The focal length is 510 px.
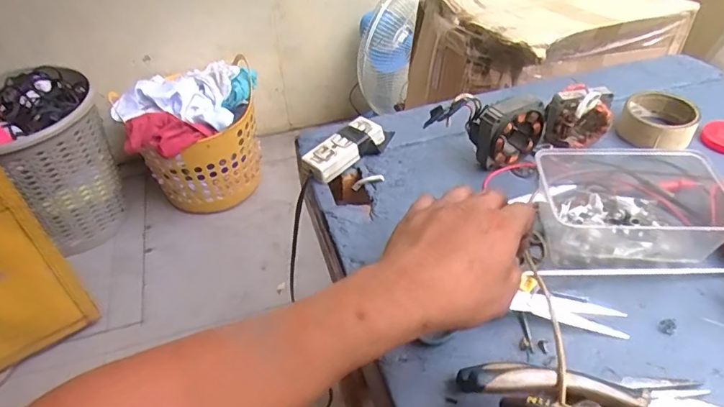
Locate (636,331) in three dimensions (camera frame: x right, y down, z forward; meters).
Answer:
(0.243, 0.114, 0.454)

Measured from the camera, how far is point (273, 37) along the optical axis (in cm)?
166.4

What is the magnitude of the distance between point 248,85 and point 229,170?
25.0 cm

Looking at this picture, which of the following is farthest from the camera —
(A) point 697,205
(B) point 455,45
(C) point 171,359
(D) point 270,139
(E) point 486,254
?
(D) point 270,139

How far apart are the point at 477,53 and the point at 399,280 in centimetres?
67.3

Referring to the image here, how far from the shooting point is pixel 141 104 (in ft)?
4.411

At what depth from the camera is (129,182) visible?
5.157ft

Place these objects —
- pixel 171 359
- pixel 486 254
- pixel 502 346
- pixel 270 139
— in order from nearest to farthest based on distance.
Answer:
pixel 171 359 < pixel 486 254 < pixel 502 346 < pixel 270 139

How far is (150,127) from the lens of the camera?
4.403 ft

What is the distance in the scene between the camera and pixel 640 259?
506 mm

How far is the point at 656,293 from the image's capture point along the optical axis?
0.485 m

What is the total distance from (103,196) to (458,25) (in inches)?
44.29

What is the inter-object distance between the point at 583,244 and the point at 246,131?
1131mm

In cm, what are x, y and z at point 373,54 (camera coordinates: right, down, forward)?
(3.3, -41.5, 142.5)

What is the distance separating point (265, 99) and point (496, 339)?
1.461 metres

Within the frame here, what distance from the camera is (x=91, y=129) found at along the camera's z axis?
1.355 metres

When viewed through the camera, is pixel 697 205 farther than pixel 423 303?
Yes

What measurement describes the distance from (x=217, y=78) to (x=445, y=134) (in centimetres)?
97.3

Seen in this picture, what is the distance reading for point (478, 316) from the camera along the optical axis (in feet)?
1.100

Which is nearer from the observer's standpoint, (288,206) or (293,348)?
(293,348)

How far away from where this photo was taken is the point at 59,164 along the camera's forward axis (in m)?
1.305

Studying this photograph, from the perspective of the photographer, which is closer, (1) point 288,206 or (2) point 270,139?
(1) point 288,206

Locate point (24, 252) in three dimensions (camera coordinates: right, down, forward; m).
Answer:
(-0.729, 0.107, 1.109)
